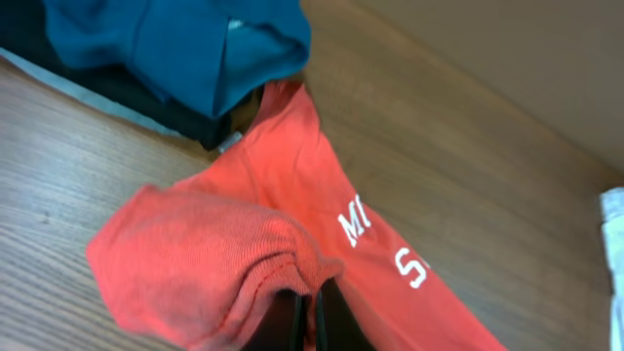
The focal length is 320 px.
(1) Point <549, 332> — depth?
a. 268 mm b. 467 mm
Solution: b
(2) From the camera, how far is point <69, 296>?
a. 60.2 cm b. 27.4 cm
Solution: b
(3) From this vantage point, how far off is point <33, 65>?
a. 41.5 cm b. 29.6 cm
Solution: b
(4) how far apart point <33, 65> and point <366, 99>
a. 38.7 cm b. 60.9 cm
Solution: a
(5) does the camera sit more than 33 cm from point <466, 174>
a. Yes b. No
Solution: a
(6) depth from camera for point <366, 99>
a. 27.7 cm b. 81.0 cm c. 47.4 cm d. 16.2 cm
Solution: c
